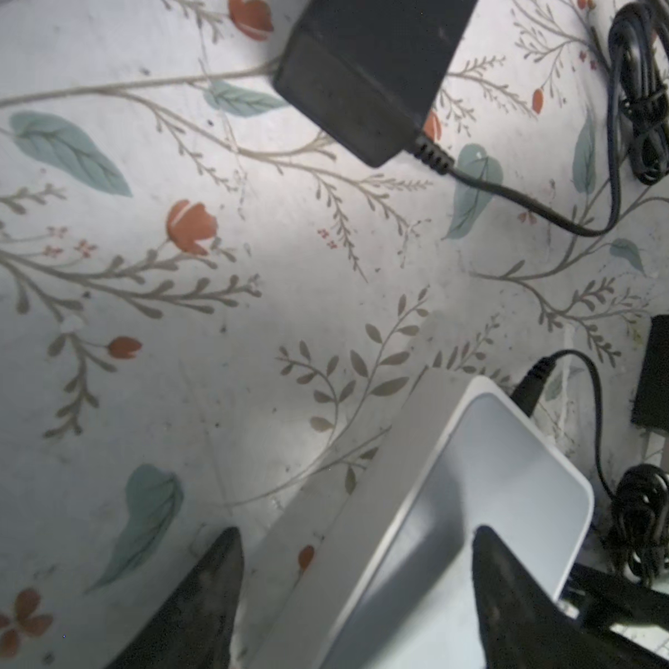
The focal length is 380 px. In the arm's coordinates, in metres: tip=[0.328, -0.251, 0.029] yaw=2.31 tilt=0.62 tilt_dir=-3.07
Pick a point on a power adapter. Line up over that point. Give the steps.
Power adapter: at (369, 52)
Spot straight below the gripper: (352, 552)
Gap right in the picture ~ -0.001 m
Gap up in the picture ~ 0.108 m
Picture right, in the arm's axes = (cos(yaw), sin(yaw)) = (cos(2.31), sin(2.31)) = (-0.674, 0.739)
Picture up, in the arm's axes = (-sin(yaw), cos(yaw)) = (-0.739, -0.674)
Move = gap right * picture right + gap up * picture up = -0.001 * (-0.674, 0.739) + 0.108 * (-0.739, -0.674) = (-0.079, -0.074) m
New position = tip + move = (0.328, -0.251) + (-0.079, -0.074) = (0.249, -0.325) m
Distance to move = sqrt((-0.079)**2 + (-0.074)**2) = 0.108 m
Lined up to begin with (within 0.02 m)? 0.108 >= 0.02, so no
